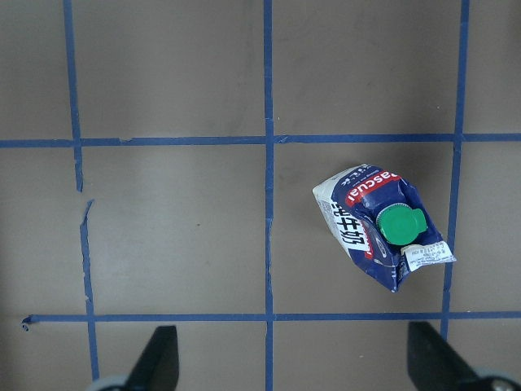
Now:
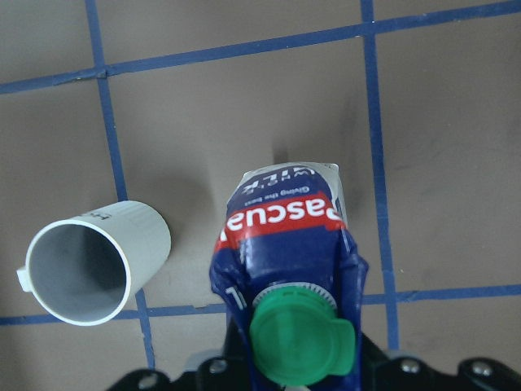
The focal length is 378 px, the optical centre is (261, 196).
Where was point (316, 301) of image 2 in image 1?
moved
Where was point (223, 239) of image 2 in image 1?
moved
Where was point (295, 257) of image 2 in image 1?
moved
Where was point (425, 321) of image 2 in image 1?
[293, 159]
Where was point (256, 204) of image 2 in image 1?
moved
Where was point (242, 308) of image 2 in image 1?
moved
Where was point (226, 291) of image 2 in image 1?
moved
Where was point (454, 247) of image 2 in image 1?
[316, 103]
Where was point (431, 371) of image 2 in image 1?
on the gripper
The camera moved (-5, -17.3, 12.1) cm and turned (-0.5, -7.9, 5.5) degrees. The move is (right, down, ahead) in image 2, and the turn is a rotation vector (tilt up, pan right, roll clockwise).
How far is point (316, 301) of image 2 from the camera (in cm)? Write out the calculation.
Match in image 1: it moved, so can't triangulate
Depth by eye ≈ 12.1 cm
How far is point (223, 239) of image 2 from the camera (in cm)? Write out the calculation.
Match in image 1: it moved, so can't triangulate
Depth by eye ≈ 14.1 cm
